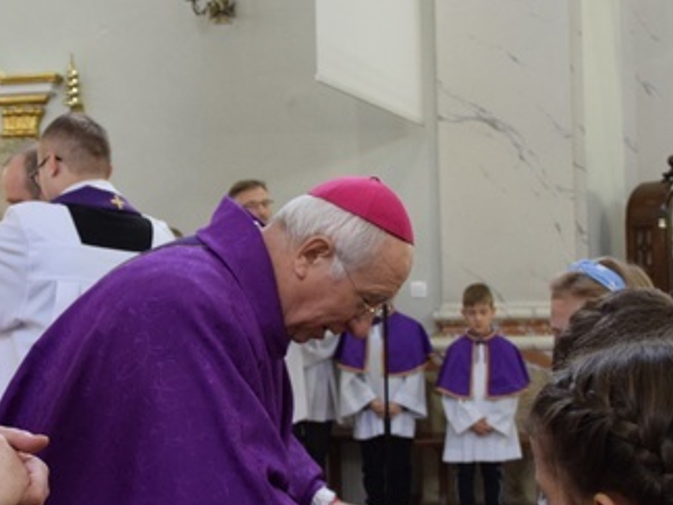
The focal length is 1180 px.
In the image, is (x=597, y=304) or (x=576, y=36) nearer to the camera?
(x=597, y=304)

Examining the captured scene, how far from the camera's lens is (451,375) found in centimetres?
757

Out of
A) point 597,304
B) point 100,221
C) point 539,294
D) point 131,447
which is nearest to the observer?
point 131,447

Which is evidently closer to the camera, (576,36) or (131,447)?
(131,447)

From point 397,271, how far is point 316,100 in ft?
21.6

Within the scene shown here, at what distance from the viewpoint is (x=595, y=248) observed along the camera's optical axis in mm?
8710

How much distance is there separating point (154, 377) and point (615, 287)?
1.66m

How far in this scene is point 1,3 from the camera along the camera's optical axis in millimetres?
9301

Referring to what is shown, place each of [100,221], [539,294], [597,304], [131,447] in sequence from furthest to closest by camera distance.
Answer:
[539,294] → [100,221] → [597,304] → [131,447]

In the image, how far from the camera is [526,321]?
8.10 meters

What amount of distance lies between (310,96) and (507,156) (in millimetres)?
1598

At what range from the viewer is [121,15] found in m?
9.14

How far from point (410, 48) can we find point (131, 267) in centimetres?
618

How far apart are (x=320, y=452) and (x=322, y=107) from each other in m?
2.64

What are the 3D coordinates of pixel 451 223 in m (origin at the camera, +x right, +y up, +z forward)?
(0.78, 0.20, 8.29)

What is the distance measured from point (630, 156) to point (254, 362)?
7.63 metres

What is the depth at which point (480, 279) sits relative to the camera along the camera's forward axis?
8230 millimetres

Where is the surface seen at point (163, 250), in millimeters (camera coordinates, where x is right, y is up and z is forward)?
(-358, 4, 2409)

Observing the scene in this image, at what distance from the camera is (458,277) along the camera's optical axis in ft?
27.2

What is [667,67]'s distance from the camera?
936 centimetres

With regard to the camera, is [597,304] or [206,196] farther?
[206,196]

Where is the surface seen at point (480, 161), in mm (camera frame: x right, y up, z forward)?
(973, 620, 8248)

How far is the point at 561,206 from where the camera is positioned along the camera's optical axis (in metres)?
8.13
